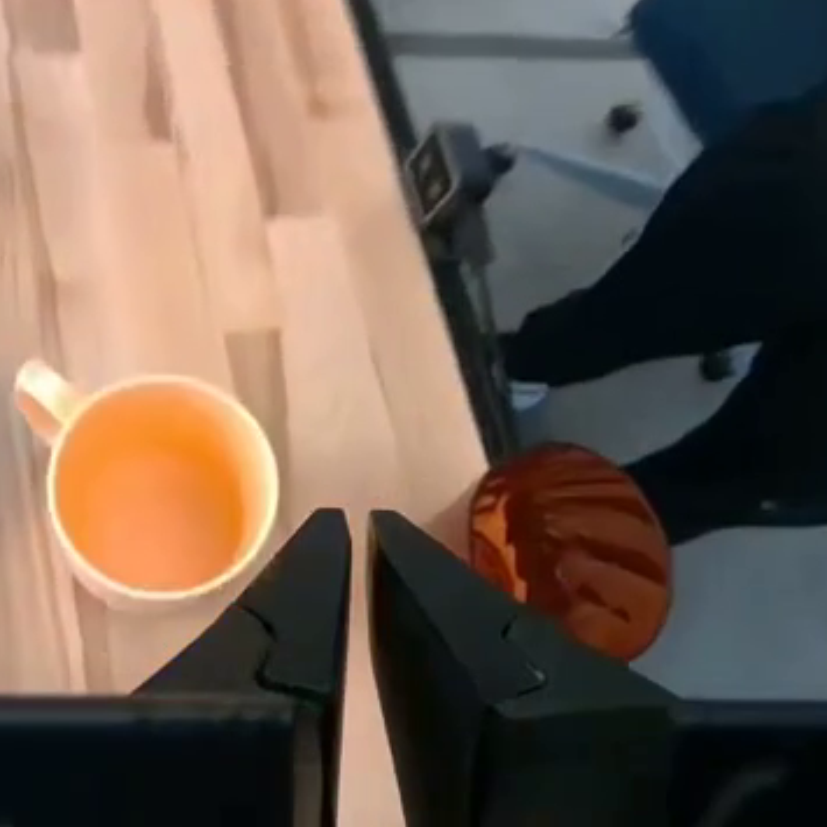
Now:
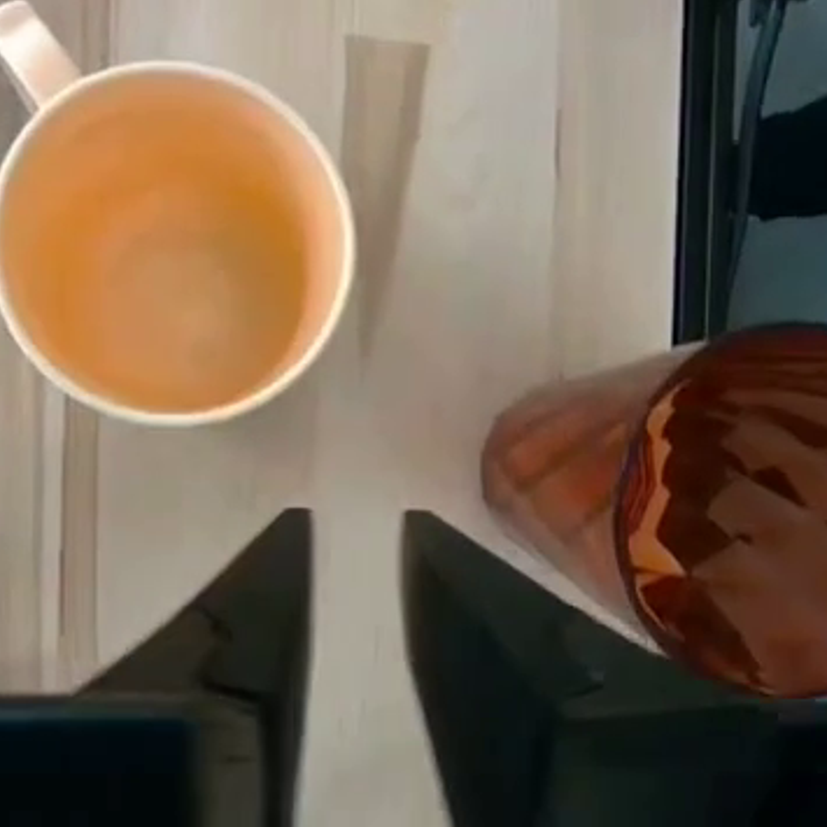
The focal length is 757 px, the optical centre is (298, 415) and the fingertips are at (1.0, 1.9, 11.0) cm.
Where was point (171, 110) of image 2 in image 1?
[139, 406]
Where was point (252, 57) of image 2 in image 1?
[168, 360]
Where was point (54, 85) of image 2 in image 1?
[69, 406]
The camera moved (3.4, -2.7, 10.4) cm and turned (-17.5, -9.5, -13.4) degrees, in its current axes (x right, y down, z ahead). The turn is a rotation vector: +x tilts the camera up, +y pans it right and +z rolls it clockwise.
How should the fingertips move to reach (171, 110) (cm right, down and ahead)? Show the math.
Match in image 1: (139, 406)
Lens distortion: small
With the camera's turn undone = (139, 406) rotated by (17.5, 9.5, 13.4) degrees = (296, 147)
Parallax in x = 296 − 171 = 125 px
Pixels from centre = 296 − 298 = -2 px
Depth = (focal length × move right − pixels from centre × move ahead) ÷ parallax = (757 × 3.4 − (-2) × 10.4) ÷ 125 = (2573.8 − (-20.8)) ÷ 125 = 2594.6 ÷ 125 = 20.8 cm
Right of the camera = (x − centre x) × depth ÷ focal length = (171 − 298) × 20.8 ÷ 757 = -3.5 cm
Down from the camera = (y − centre y) × depth ÷ focal length = (110 − 415) × 20.8 ÷ 757 = -8.4 cm
Offset = (right, down, depth) − fingertips = (-3.5, -8.4, 20.8) − (1.0, 1.9, 11.0) = (-4.5, -10.3, 9.8) cm
Would closing now pinch that exact spot? no
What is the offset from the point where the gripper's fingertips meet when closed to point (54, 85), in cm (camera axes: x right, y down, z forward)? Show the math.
Match in image 1: (69, 406)
Lens distortion: small
With the camera's turn undone = (69, 406) rotated by (17.5, 9.5, 13.4) degrees = (227, 132)
Parallax in x = 227 − 54 = 173 px
Pixels from centre = 227 − 298 = -71 px
Depth = (focal length × move right − pixels from centre × move ahead) ÷ parallax = (757 × 3.4 − (-71) × 10.4) ÷ 173 = (2573.8 − (-738.4)) ÷ 173 = 3312.2 ÷ 173 = 19.1 cm
Right of the camera = (x − centre x) × depth ÷ focal length = (54 − 298) × 19.1 ÷ 757 = -6.2 cm
Down from the camera = (y − centre y) × depth ÷ focal length = (85 − 415) × 19.1 ÷ 757 = -8.3 cm
Offset = (right, down, depth) − fingertips = (-6.2, -8.3, 19.1) − (1.0, 1.9, 11.0) = (-7.2, -10.2, 8.1) cm
Would closing now pinch that exact spot? no
